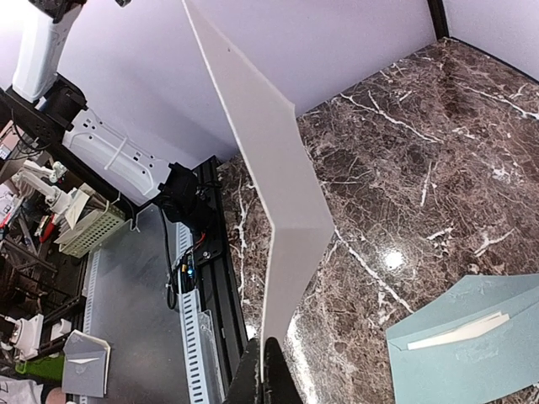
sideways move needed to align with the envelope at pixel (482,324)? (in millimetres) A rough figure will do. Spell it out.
two hundred fifty-seven millimetres to the right
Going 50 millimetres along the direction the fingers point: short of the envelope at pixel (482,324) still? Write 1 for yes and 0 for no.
1
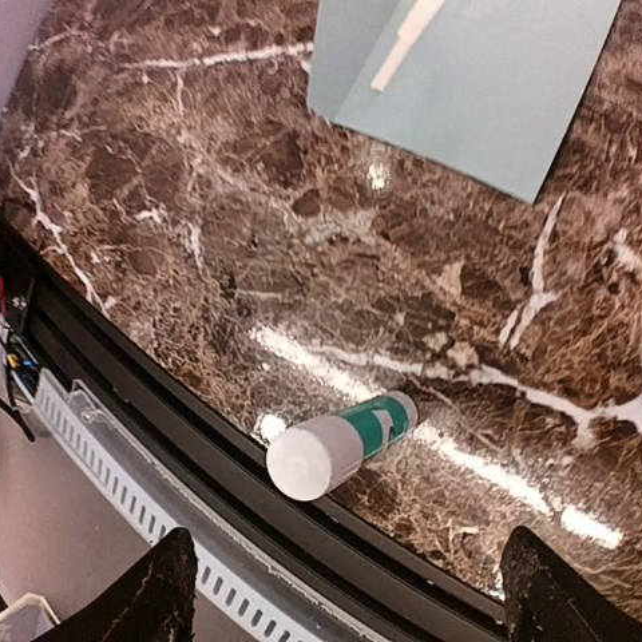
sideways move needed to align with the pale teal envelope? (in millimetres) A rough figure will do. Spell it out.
sixty-two millimetres to the right
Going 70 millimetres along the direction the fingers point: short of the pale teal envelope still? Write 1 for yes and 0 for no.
1
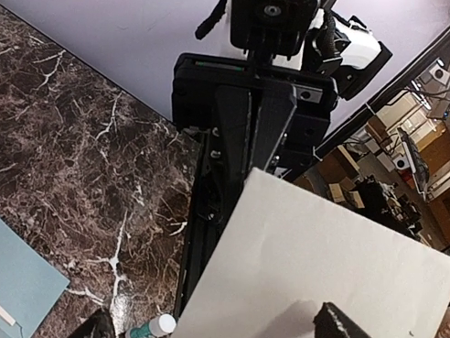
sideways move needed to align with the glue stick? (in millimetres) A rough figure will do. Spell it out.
fifty-seven millimetres to the left
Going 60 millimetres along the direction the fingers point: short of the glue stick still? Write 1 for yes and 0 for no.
1
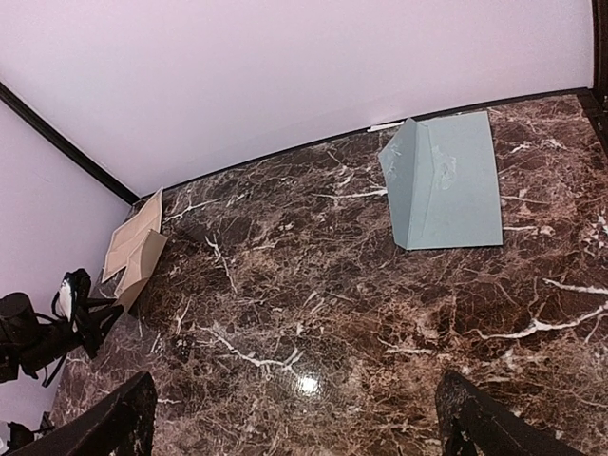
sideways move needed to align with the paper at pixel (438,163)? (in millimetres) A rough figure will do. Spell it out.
one hundred eighty-four millimetres to the right
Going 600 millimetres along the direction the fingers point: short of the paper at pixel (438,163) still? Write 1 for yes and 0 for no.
0
